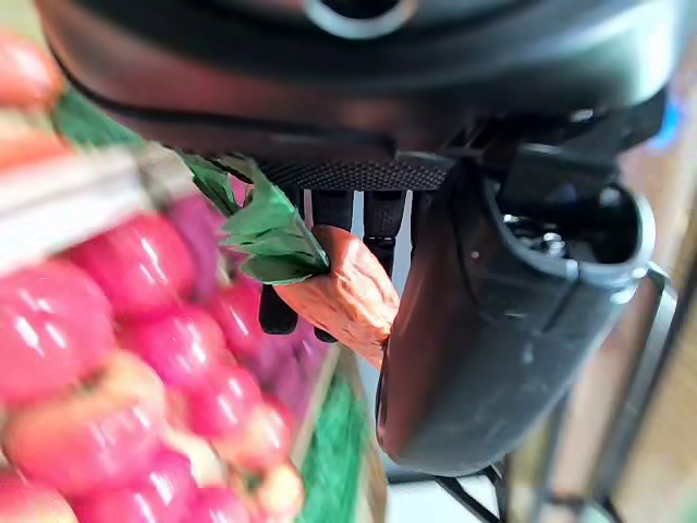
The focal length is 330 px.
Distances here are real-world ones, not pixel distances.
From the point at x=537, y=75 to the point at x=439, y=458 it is 0.078 meters.
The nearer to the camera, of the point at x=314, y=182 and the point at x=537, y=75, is the point at x=537, y=75.
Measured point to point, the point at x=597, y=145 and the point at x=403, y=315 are 0.044 meters apart.
